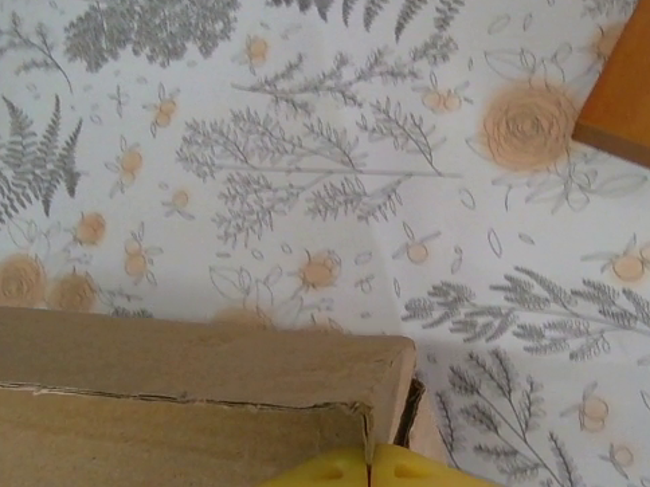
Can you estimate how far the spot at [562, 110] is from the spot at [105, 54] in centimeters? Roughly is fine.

Roughly 27 cm

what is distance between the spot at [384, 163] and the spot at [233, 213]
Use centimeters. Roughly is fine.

Roughly 8 cm

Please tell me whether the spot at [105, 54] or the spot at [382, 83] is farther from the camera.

The spot at [105, 54]

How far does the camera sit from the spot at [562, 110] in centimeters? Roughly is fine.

Roughly 24 cm

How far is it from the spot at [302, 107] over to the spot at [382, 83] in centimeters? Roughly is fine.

Roughly 4 cm

